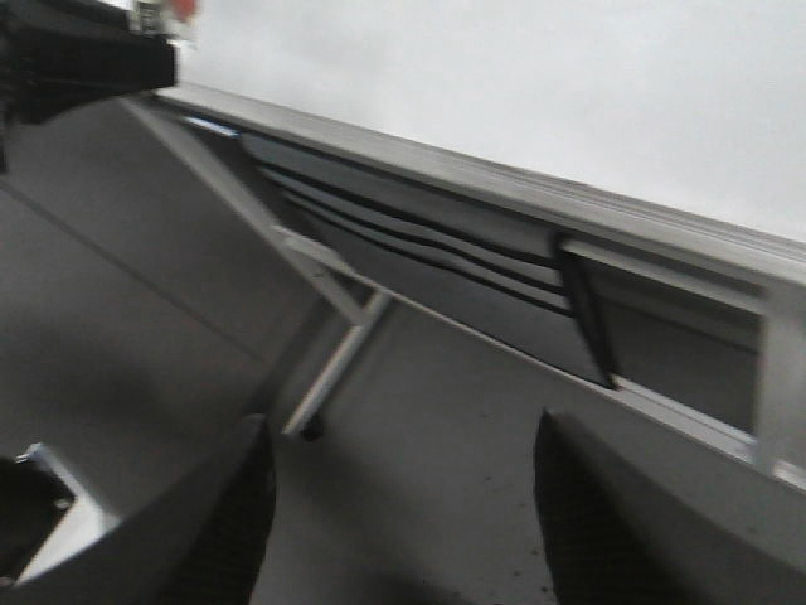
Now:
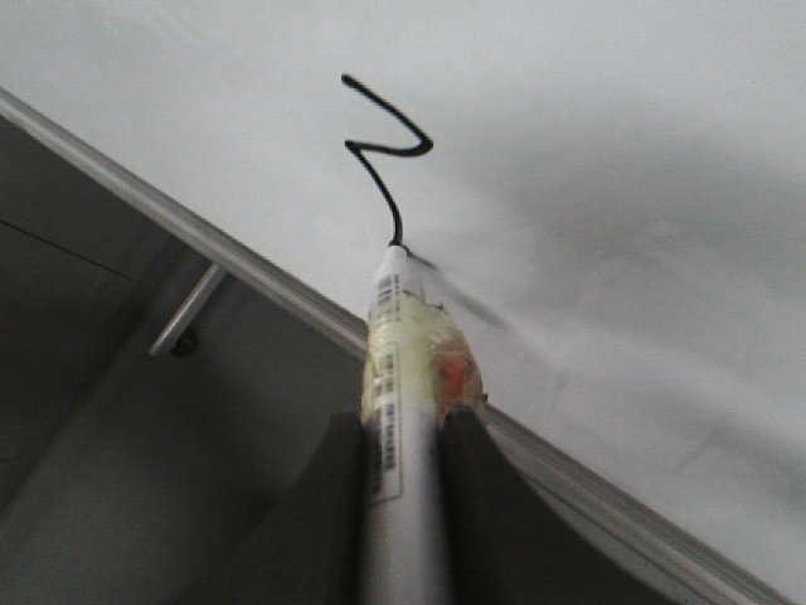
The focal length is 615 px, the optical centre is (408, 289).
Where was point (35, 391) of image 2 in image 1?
[180, 469]
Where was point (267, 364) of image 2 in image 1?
[391, 442]
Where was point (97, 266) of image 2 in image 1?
[244, 350]
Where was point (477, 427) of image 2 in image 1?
on the gripper
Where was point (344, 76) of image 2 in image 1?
out of view
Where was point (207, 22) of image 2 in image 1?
out of view
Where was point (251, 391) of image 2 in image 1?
[376, 469]
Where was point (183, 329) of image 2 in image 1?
[312, 411]
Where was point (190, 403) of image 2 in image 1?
[318, 483]
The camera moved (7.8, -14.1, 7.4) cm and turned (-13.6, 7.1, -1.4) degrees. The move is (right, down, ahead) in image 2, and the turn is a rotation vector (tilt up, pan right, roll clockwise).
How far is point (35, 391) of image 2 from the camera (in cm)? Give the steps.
Same point in image 1: (180, 469)
Lens distortion: small
Corrected for the turn = (180, 469) rotated by (13.6, -7.1, 1.4) degrees = (97, 317)
Parallax in y = 317 - 391 = -74 px
Pixels from centre = 317 - 289 = 28 px
Depth = (focal length * move down - pixels from centre * move ahead) / parallax = (615 * (-14.1) - 28 * 7.4) / (-74) = (-8671.5 - 207.2) / (-74) = -8878.7 / (-74) = 120.0 cm
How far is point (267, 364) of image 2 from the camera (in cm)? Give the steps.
Same point in image 1: (391, 442)
Lens distortion: small
Corrected for the turn = (391, 442) rotated by (13.6, -7.1, 1.4) degrees = (313, 292)
Parallax in y = 292 - 364 = -72 px
Pixels from centre = 292 - 289 = 3 px
Depth = (focal length * move down - pixels from centre * move ahead) / parallax = (615 * (-14.1) - 3 * 7.4) / (-72) = (-8671.5 - 22.2) / (-72) = -8693.7 / (-72) = 120.7 cm
